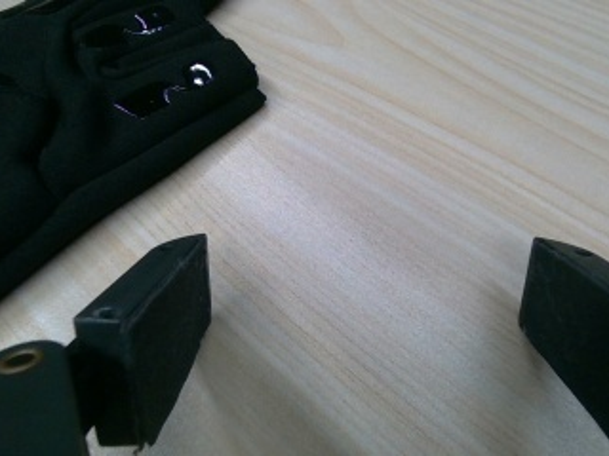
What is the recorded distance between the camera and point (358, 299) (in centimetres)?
10.6

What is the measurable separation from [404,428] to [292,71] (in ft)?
0.390

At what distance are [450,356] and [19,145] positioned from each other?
0.126 meters

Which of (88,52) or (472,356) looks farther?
(88,52)

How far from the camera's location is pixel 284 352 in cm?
10.1

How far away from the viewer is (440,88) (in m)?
0.141

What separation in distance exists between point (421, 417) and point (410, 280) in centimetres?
3.3

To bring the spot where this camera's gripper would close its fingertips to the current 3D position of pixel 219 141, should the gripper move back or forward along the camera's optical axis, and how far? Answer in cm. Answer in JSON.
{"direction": "forward", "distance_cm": 2.1}

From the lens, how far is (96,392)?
0.063 meters

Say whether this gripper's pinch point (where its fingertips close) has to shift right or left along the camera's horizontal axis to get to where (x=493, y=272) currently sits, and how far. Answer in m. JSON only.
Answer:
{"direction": "right", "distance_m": 0.036}

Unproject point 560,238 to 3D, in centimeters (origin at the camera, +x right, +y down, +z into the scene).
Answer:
(7.2, 0.3, 11.2)

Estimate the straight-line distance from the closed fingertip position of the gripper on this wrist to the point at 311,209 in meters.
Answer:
0.019

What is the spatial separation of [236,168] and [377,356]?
0.069 meters

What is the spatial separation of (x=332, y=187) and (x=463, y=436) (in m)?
0.073

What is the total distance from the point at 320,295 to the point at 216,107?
70 millimetres

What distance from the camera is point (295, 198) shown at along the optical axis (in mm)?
122

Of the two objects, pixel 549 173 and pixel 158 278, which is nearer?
pixel 158 278

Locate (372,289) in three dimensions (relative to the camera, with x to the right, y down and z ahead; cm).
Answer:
(1.8, 1.6, 10.8)

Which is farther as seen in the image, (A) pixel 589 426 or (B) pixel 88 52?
(B) pixel 88 52

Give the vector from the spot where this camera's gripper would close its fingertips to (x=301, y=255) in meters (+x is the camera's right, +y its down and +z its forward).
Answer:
(-0.015, 0.001, 0.001)

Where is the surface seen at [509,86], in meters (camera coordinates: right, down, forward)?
(0.072, -0.050, 0.141)

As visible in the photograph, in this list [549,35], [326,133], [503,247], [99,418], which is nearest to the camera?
[99,418]

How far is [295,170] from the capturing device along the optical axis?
4.99 inches

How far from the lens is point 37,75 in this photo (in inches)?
5.07

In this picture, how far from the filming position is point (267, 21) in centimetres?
16.2

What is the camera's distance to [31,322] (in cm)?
10.7

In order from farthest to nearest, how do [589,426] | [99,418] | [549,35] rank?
[549,35], [589,426], [99,418]
